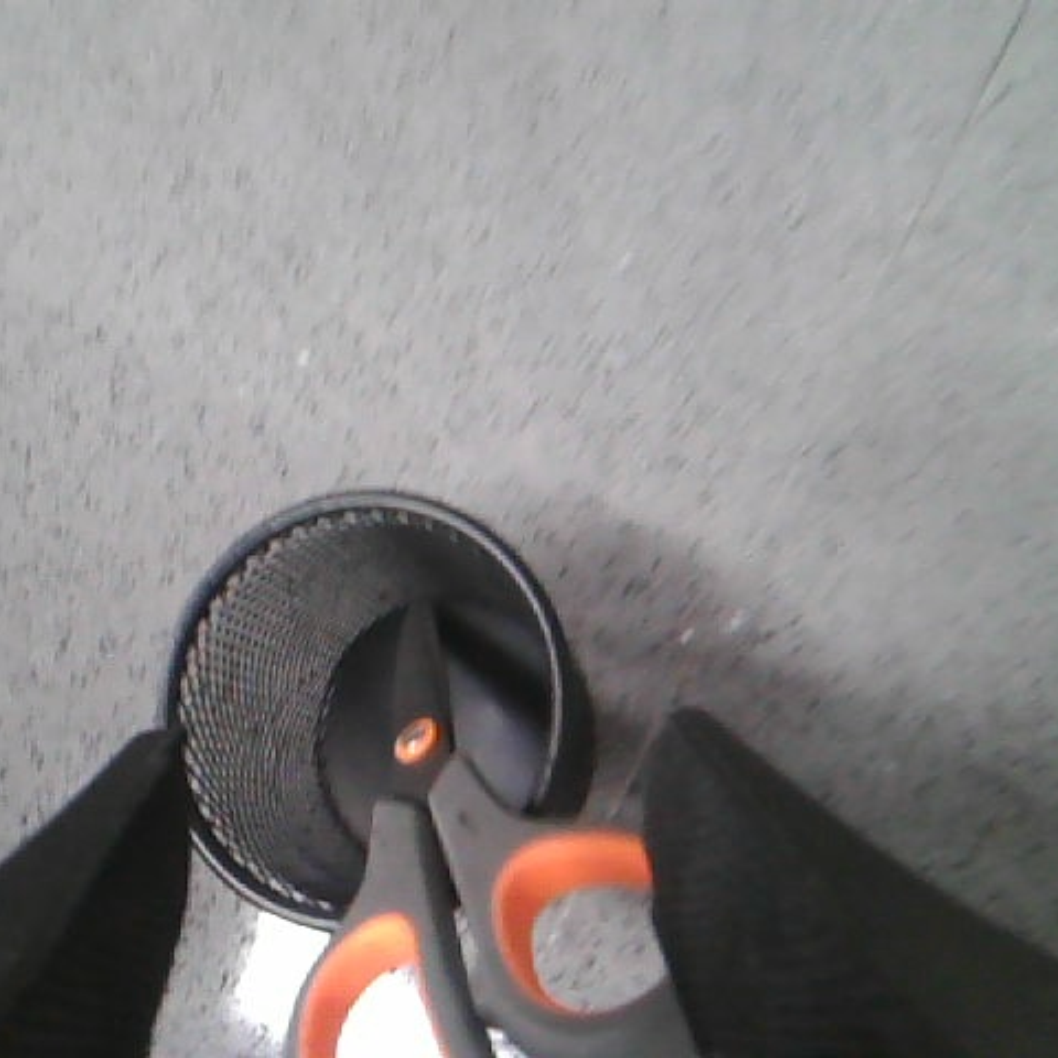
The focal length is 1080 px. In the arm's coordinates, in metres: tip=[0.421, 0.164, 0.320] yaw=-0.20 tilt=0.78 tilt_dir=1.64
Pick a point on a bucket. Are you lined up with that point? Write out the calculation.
Bucket: at (261, 684)
Spot straight below the gripper: (523, 842)
Gap right in the picture: about -0.075 m
Gap up in the picture: about 0.046 m
Picture right, in the arm's axes = (cos(yaw), sin(yaw)) = (cos(-0.20), sin(-0.20)) = (0.980, -0.199)
Picture up, in the arm's axes = (-sin(yaw), cos(yaw)) = (0.199, 0.980)
Move = gap right * picture right + gap up * picture up = -0.075 * (0.980, -0.199) + 0.046 * (0.199, 0.980) = (-0.064, 0.060) m
Target = tip + move = (0.421, 0.164) + (-0.064, 0.060) = (0.357, 0.224) m
Length of the move = sqrt((-0.064)^2 + 0.060^2) = 0.088 m
Lined up (within 0.02 m)? 0.088 >= 0.02, so no
